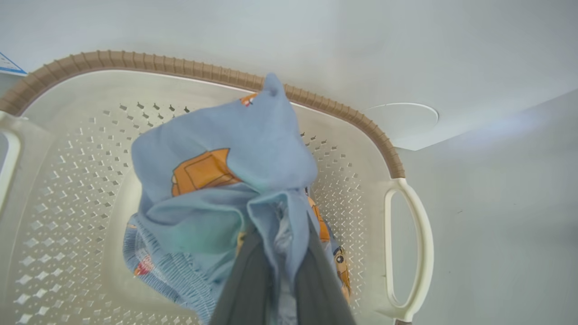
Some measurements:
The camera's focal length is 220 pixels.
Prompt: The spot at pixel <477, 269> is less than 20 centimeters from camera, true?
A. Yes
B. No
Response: B

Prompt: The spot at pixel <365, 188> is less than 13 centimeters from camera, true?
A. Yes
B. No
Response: B

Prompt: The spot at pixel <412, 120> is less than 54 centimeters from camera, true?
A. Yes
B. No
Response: A

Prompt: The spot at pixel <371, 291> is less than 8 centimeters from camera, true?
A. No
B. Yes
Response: A

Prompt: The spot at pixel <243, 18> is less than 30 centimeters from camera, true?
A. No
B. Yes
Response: B

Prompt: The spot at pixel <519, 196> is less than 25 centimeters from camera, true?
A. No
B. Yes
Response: A

